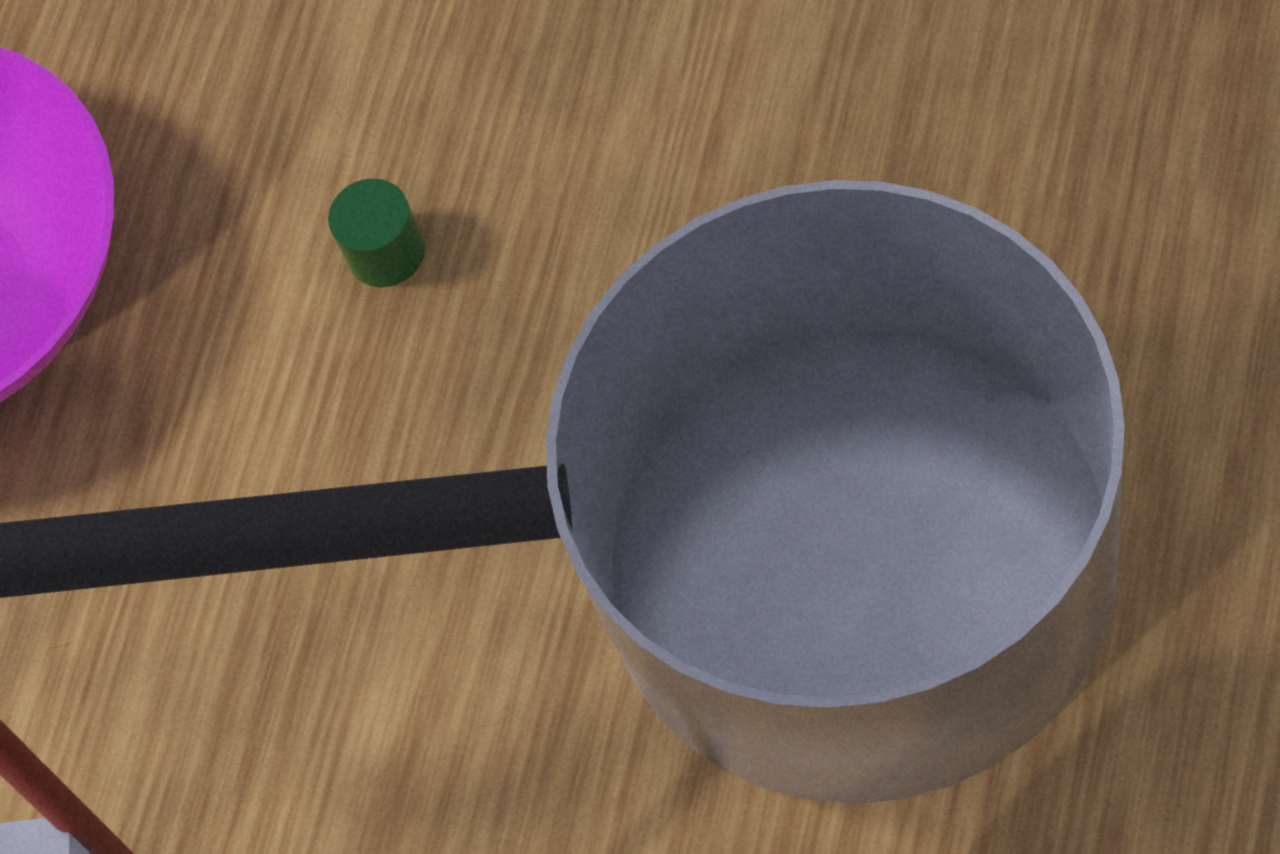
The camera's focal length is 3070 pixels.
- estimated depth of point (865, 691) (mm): 961
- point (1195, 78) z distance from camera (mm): 1041
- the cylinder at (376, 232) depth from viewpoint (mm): 1032
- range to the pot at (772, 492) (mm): 995
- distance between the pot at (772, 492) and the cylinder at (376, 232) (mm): 162
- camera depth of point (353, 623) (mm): 1002
